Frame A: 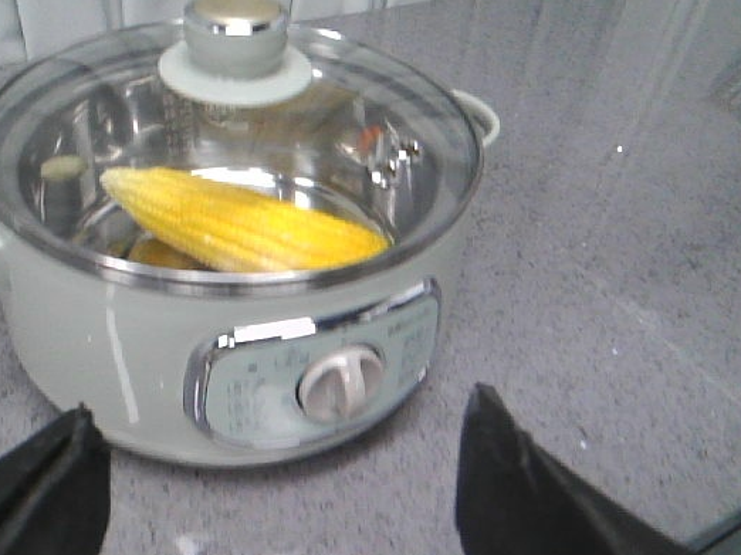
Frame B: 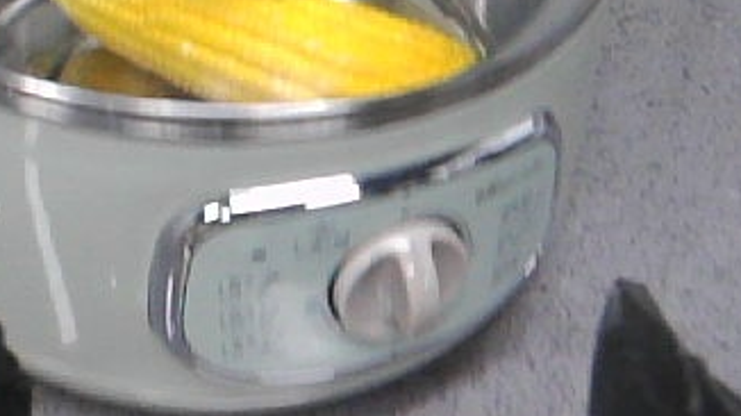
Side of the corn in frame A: left.
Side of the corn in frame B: left.
